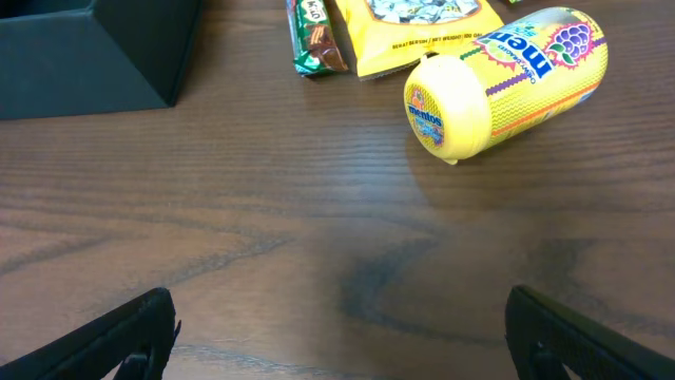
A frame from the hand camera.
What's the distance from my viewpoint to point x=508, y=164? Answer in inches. 7.8
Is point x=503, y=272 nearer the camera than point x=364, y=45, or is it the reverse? point x=503, y=272
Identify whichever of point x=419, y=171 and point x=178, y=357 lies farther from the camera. point x=419, y=171
